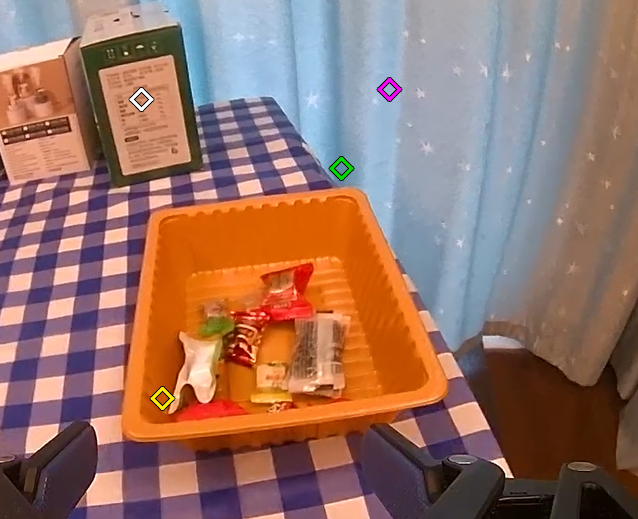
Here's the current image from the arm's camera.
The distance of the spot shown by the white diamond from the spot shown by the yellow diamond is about 41.2 centimeters.
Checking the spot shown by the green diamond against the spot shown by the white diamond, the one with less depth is the spot shown by the white diamond.
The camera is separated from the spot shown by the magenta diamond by 97.5 centimeters.
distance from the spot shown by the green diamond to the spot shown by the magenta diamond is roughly 20.3 centimeters
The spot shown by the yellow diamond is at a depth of 37.3 centimeters.
